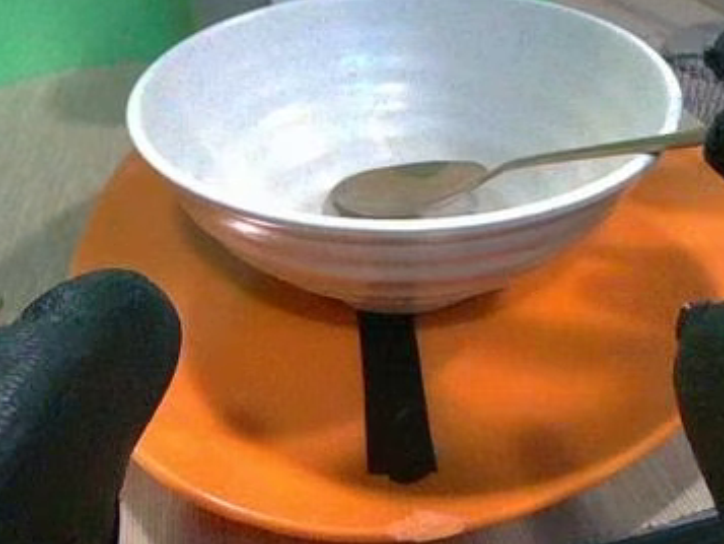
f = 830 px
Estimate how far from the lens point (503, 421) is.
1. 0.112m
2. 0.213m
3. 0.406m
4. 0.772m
2. 0.213m
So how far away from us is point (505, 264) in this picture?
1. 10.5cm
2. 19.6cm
2. 19.6cm
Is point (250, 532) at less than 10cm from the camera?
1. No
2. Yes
1. No
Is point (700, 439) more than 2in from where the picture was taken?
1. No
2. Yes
2. Yes
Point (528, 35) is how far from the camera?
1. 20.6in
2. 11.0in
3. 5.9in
2. 11.0in
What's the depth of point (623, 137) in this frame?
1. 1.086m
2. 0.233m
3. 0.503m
2. 0.233m
